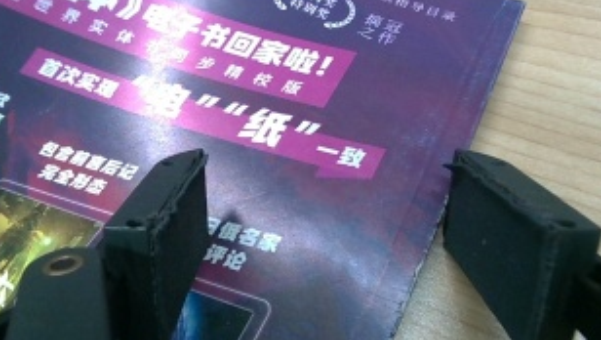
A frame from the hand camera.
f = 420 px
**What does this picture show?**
Two black gripper fingers are over a dark purple book or magazine with Chinese writing, which lies on a light wood-grain surface.

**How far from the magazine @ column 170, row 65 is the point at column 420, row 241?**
~0.090 meters

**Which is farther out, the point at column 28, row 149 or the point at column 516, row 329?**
I'd go with the point at column 28, row 149.

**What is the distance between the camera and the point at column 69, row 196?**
Roughly 0.113 meters from the viewpoint.

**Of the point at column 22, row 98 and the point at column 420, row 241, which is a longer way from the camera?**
That's the point at column 22, row 98.

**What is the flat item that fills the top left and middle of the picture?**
It is a dark purple printed item, like a book or magazine, with Chinese text on it.

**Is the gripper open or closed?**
It is open.

